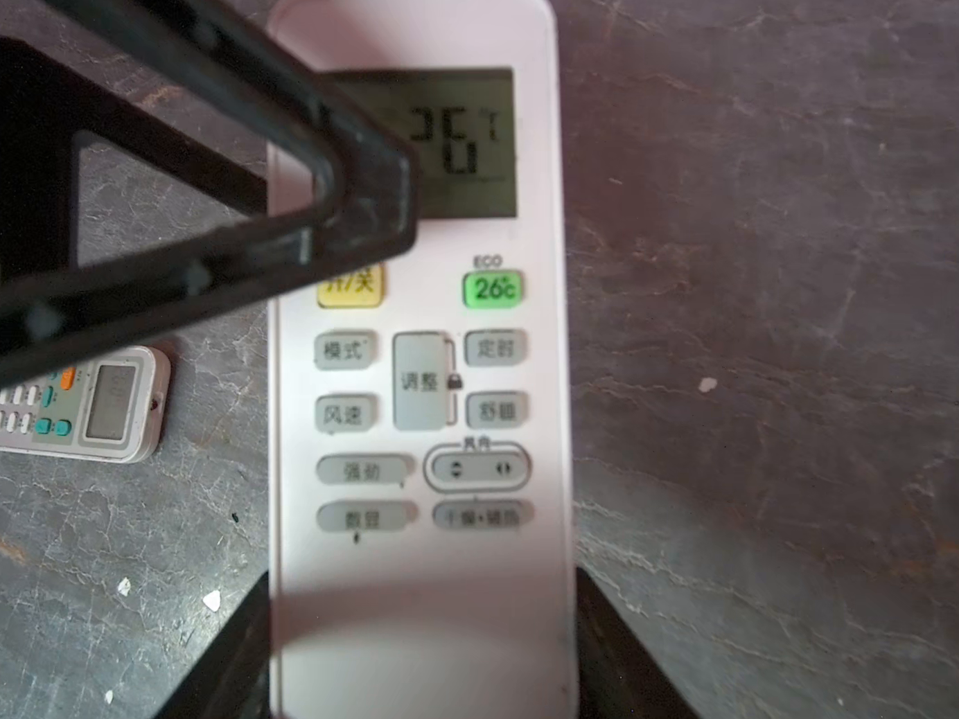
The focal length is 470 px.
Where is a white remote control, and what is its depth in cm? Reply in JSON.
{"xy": [420, 397], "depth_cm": 8.2}
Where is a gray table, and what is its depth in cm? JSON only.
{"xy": [837, 289], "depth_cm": 20.0}
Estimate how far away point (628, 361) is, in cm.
21.0
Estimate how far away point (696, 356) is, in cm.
20.5
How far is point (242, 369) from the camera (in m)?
0.24
